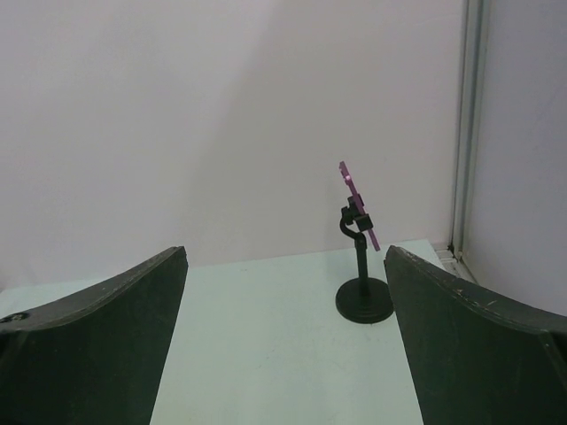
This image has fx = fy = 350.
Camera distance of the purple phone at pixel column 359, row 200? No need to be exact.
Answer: 52 cm or so.
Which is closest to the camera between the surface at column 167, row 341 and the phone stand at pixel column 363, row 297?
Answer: The surface at column 167, row 341 is in front.
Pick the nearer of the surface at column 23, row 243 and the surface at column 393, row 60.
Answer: The surface at column 393, row 60 is nearer the lens.
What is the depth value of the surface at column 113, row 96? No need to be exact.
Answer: I'd estimate 66 cm.
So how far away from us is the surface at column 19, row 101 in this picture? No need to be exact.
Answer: I'd say 67 cm.
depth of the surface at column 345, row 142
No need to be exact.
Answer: Approximately 69 cm.
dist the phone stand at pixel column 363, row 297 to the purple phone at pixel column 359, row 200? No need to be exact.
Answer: About 22 cm.
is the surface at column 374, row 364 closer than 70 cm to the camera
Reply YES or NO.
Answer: YES
